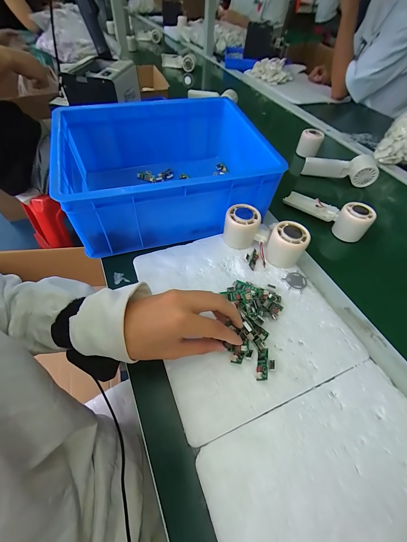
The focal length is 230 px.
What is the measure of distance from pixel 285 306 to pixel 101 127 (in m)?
0.458

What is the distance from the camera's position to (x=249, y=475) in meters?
0.229

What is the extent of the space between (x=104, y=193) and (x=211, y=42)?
4.720 ft

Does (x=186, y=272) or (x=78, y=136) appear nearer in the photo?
(x=186, y=272)

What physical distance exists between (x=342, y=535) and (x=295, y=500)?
0.136 feet

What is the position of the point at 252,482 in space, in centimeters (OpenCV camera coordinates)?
(4.7, 20.4, 22.6)

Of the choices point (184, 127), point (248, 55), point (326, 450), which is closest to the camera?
point (326, 450)

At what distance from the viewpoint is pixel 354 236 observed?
1.446 ft

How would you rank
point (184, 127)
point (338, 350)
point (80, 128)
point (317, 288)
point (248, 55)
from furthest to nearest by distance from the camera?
point (248, 55) > point (184, 127) > point (80, 128) > point (317, 288) > point (338, 350)

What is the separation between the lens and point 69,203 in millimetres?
296

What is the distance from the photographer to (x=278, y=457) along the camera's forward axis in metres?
0.238

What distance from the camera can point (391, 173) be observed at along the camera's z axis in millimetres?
626

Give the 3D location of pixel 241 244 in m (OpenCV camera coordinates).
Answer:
(0.064, -0.045, 0.396)

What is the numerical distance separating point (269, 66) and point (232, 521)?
53.37 inches

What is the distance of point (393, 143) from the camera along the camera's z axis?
23.79 inches

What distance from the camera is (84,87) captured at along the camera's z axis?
1.642 feet

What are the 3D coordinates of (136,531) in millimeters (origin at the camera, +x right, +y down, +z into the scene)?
(-83, 323, 290)

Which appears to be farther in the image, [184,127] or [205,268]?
[184,127]

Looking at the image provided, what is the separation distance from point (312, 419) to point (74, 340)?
269mm

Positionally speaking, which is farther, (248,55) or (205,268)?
(248,55)

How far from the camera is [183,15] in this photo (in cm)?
143.7

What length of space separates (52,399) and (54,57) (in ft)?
4.436

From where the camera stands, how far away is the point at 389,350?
1.056 ft
